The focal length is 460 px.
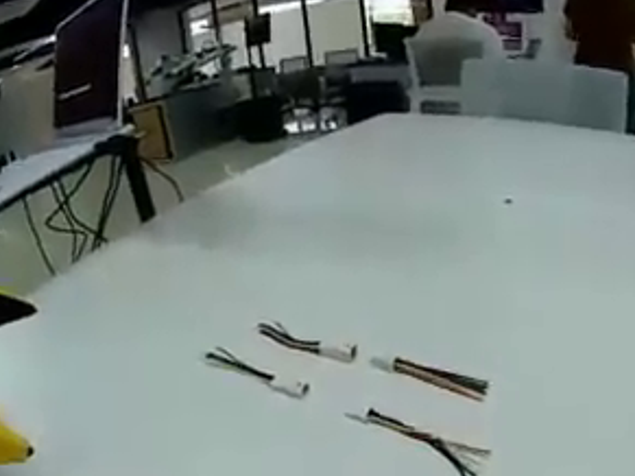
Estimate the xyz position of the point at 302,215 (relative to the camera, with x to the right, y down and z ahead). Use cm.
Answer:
(-2.1, -3.1, 61.4)

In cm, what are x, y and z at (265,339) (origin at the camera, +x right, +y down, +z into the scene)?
(-4.4, 8.2, 36.8)

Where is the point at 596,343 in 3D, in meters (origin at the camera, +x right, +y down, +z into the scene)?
(0.210, 0.074, 0.291)

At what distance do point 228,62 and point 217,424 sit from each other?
5.694 m

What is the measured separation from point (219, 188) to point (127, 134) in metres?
0.221

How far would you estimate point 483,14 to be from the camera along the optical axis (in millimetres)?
3034

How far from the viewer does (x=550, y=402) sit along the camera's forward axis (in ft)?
0.822

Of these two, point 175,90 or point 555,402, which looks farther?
point 175,90

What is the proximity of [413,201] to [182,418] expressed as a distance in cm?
41.8

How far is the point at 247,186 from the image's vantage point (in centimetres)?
79.0

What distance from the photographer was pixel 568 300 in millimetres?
349

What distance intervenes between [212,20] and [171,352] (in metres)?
6.710

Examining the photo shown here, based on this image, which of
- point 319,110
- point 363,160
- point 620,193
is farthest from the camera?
point 319,110

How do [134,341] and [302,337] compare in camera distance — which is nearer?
[302,337]

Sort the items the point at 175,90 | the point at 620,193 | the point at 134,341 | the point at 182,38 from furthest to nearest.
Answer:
the point at 182,38 > the point at 175,90 > the point at 620,193 > the point at 134,341

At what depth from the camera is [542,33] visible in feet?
12.428

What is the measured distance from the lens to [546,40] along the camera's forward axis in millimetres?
3775

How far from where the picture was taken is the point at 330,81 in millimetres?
5422

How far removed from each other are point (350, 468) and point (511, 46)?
3.568 meters

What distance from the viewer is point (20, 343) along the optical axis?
1.407 ft

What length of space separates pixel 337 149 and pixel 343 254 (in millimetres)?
507

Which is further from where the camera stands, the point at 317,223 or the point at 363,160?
the point at 363,160

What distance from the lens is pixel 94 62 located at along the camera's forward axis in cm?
66.8
